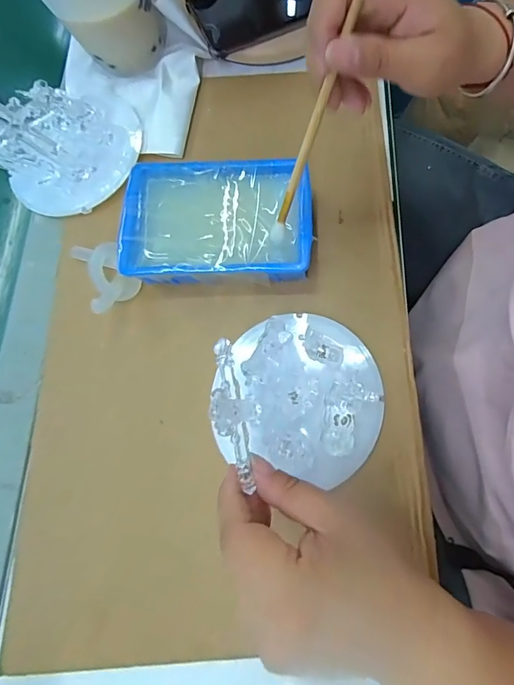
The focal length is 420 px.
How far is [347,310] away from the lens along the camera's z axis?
1.127ft

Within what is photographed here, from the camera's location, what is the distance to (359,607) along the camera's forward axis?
0.711 feet

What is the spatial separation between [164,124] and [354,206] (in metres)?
0.20

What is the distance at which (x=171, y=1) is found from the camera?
0.36 meters

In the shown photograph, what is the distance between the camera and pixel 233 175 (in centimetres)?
32.6

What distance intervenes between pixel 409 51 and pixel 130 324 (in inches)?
11.82

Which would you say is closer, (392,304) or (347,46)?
(347,46)

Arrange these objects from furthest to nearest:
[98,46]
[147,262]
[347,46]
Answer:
1. [98,46]
2. [147,262]
3. [347,46]

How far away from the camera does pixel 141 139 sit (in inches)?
15.48

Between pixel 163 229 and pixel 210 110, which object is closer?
pixel 163 229

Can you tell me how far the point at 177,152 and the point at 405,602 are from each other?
0.37 m

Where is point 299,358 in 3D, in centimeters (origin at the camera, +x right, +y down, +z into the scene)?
(3.5, 0.9, 33.2)

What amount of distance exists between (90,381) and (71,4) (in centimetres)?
31.1

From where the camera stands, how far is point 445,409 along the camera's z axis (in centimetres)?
39.4

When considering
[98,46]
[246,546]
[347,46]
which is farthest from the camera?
[98,46]

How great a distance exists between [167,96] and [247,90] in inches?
3.01

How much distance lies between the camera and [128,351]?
1.261ft

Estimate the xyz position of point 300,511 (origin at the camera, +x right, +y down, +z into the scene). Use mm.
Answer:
(26, 85, 244)

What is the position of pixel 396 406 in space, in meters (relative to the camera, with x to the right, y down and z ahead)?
(0.111, 0.047, 0.331)

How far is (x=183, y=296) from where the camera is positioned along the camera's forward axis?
14.79 inches

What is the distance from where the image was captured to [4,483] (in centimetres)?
38.7

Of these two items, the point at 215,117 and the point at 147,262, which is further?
the point at 215,117

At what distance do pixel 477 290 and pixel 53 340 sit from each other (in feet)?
1.25
